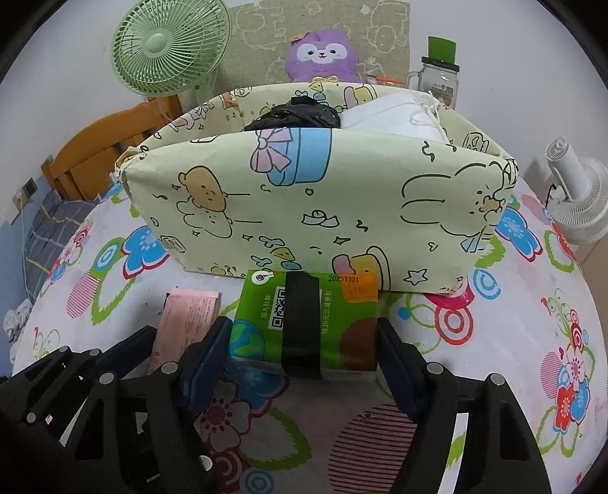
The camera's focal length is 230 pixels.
### From the camera's point of view, is the green tissue pack at x=306, y=323 or the pink packet at x=186, y=320 farther away?
the pink packet

### From the camera's point of view, is the surface at x=325, y=209 or the surface at x=161, y=421 farther away?
the surface at x=325, y=209

### From the camera's point of view, is the surface at x=224, y=107 or the surface at x=329, y=320 farther away?
the surface at x=224, y=107

